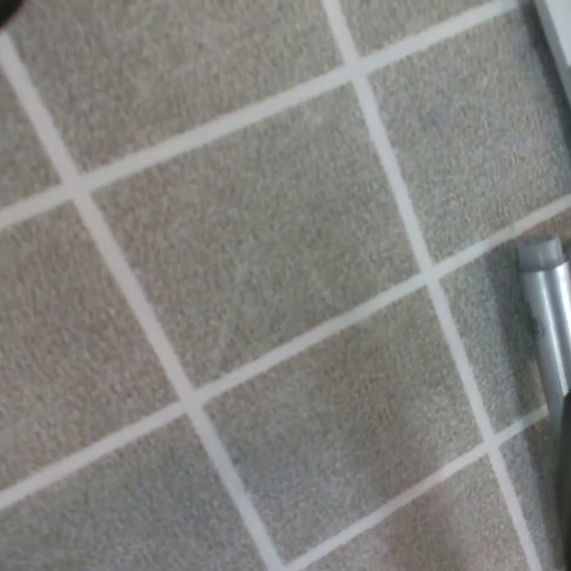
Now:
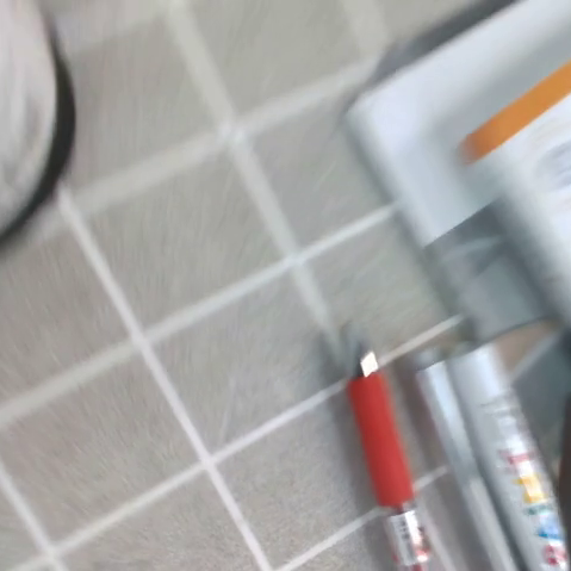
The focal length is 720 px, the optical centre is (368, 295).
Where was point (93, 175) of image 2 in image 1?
out of view
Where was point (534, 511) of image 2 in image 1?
out of view
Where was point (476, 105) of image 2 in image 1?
out of view
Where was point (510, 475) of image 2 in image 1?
out of view
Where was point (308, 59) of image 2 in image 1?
out of view
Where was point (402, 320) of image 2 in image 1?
[512, 186]
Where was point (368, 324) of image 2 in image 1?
[463, 189]
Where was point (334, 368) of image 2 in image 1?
[400, 259]
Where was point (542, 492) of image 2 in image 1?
out of view
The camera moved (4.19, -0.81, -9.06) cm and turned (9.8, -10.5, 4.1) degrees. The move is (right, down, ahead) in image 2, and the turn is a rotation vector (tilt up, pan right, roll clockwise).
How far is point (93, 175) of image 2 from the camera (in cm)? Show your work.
Same point in image 1: out of view, so can't triangulate
Depth ≈ 20.5 cm
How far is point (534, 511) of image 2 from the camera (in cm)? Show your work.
Same point in image 1: out of view, so can't triangulate
Depth ≈ 22.3 cm
